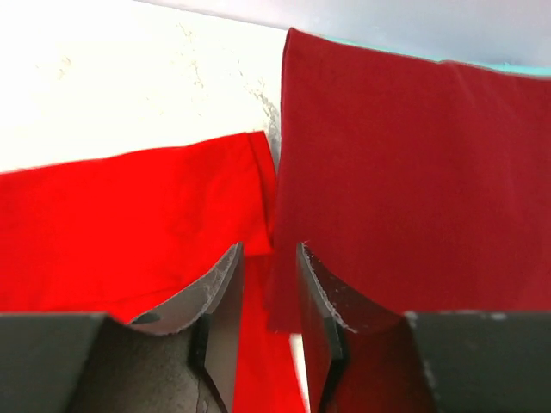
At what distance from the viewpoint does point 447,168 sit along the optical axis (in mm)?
236

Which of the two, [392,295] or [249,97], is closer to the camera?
[392,295]

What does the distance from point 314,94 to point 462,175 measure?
0.120m

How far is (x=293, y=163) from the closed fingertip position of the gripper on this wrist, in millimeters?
92

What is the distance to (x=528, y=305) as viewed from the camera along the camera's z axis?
0.220 metres

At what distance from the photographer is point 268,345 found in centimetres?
23.1

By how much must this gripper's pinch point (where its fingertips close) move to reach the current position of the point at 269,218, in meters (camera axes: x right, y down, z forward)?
(-0.001, -0.012, 0.108)

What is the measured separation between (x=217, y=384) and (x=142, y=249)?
0.180 metres

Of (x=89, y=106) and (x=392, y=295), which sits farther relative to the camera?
(x=89, y=106)

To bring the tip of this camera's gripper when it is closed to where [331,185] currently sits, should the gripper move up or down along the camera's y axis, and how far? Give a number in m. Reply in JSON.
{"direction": "up", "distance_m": 0.035}

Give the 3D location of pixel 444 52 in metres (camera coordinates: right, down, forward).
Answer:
(0.165, -0.150, 0.322)

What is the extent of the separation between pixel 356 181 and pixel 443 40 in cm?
19.1

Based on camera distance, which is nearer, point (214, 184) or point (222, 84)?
point (214, 184)

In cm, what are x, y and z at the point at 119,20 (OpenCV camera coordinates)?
(-14.1, -17.1, 30.4)

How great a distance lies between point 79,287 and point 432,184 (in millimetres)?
254

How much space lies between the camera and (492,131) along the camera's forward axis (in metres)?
0.250

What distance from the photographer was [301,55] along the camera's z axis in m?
0.240

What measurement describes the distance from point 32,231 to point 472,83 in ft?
1.144

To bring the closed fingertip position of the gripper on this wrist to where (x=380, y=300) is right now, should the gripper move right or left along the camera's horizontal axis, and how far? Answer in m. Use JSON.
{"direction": "right", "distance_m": 0.070}

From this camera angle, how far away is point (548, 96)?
0.268m

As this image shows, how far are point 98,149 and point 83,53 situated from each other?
0.095 meters

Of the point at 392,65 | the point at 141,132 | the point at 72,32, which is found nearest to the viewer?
the point at 392,65

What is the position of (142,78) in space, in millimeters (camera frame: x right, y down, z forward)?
(-113, -111, 288)

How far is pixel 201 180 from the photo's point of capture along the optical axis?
0.867ft

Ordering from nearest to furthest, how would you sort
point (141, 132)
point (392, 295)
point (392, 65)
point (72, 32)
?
point (392, 295)
point (392, 65)
point (141, 132)
point (72, 32)

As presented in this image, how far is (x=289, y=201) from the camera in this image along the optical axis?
219mm

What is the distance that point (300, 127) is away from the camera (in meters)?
0.231
